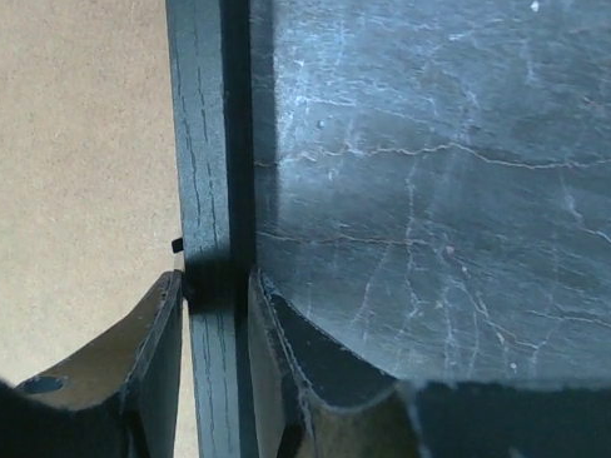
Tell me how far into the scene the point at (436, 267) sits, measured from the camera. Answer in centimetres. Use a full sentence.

The depth of the point at (436, 267) is 13.7 cm.

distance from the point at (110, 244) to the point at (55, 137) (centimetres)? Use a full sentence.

A straight line from the point at (110, 244) to the point at (55, 137) would be 3.9 cm long.

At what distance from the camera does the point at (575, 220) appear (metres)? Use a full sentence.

The distance from the camera to the point at (575, 220) is 0.124 m.

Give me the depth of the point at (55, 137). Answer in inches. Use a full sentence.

The point at (55, 137) lies at roughly 6.4 in from the camera.

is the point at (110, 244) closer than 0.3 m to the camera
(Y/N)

Y.

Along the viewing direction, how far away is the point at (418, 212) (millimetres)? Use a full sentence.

Looking through the camera, the point at (418, 212) is about 134 mm away.

